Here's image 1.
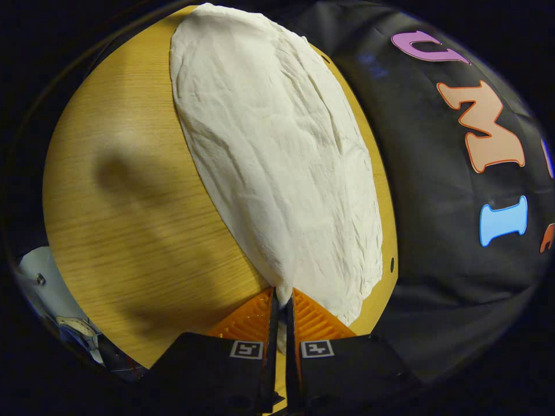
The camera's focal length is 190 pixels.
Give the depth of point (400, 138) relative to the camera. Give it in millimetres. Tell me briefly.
Estimated at 547 mm.

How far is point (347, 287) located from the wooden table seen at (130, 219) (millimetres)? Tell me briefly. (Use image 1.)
Estimated: 246 mm.

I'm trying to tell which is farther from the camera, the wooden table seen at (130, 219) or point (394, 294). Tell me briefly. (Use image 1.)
Point (394, 294) is further away.

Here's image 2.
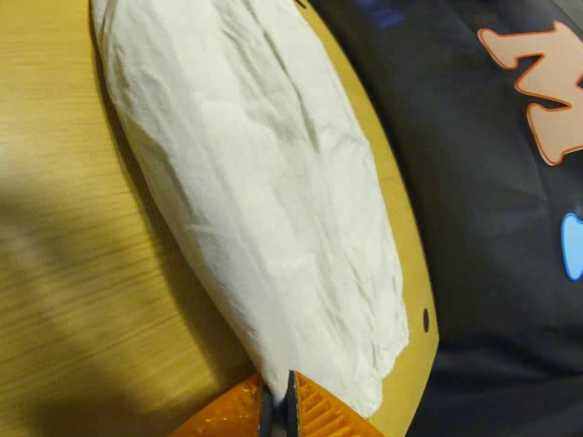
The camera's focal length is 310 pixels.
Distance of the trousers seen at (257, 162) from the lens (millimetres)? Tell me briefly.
I'd say 194 mm.

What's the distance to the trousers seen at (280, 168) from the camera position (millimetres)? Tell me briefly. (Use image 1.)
It's roughly 161 mm from the lens.

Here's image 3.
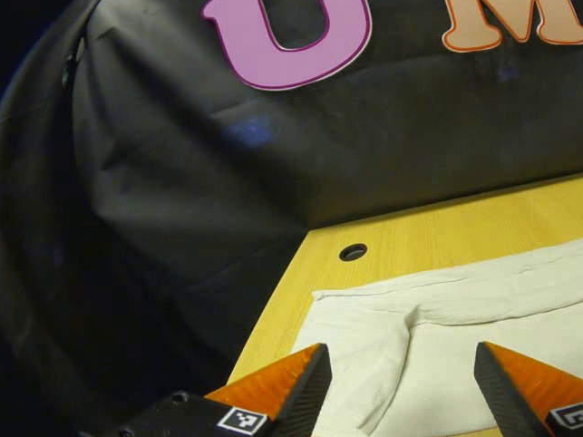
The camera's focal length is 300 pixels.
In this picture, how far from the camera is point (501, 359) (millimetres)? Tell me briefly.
It's about 91 mm away.

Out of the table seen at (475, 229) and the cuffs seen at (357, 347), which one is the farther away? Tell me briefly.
Farther: the table

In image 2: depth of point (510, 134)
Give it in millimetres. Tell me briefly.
533 mm from the camera.

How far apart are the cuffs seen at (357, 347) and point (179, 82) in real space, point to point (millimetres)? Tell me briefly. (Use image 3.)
The distance is about 603 mm.

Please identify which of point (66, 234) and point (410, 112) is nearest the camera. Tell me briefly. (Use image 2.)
The closer one is point (66, 234).

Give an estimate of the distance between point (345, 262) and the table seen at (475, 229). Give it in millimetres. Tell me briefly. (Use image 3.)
Just about 238 mm.

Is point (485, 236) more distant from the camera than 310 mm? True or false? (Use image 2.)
True

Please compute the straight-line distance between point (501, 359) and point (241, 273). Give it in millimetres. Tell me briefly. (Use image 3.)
It's about 644 mm.

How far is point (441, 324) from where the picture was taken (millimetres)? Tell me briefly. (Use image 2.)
Roughly 711 mm from the viewpoint.

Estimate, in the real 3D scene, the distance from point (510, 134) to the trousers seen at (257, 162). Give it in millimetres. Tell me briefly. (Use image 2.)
Roughly 661 mm.

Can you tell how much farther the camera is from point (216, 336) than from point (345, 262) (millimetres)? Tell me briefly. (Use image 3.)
Around 236 mm, I think.

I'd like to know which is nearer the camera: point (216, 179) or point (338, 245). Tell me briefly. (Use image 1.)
Point (216, 179), it seems.

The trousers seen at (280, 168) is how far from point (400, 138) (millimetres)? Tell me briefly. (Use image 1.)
Looks like 657 mm.

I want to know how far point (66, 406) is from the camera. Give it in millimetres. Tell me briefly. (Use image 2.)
Point (66, 406) sits about 59 mm away.

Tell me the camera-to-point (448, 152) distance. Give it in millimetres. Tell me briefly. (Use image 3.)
Close to 468 mm.

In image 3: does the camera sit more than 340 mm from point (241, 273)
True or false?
True

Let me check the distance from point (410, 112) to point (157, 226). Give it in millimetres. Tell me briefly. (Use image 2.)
Around 726 mm.

